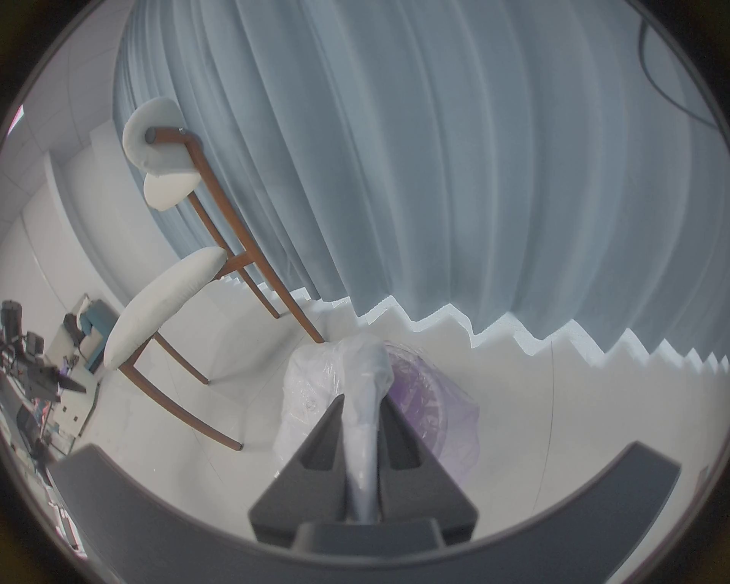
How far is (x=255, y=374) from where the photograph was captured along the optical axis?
640 mm

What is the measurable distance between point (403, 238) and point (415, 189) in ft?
0.350

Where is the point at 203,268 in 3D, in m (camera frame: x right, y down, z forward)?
(-0.326, -0.048, 0.331)

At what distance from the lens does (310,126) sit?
1.139 feet

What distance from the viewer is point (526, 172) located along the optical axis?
0.244 meters

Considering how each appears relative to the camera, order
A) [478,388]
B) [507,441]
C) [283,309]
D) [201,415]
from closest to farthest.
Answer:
[507,441]
[478,388]
[201,415]
[283,309]

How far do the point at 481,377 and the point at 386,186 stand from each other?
494mm

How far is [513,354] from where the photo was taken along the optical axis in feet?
1.415

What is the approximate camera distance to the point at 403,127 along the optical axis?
288mm

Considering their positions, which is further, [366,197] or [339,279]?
[339,279]

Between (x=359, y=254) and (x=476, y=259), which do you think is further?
(x=359, y=254)

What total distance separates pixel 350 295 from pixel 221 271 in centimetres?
36.7

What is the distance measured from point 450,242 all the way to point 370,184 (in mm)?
244

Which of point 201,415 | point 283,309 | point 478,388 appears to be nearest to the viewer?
point 478,388

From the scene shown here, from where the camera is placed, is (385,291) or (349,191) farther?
(385,291)

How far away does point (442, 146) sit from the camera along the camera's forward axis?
32.0 centimetres

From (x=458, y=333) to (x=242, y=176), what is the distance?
0.844 m

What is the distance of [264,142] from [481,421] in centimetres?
86.8

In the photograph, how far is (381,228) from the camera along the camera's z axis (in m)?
0.518

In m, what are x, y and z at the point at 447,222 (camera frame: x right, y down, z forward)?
(0.193, -0.160, 0.420)

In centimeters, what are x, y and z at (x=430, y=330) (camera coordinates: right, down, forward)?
(20.1, 11.5, 57.4)

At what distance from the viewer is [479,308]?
0.430m

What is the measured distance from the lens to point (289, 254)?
2.199 ft
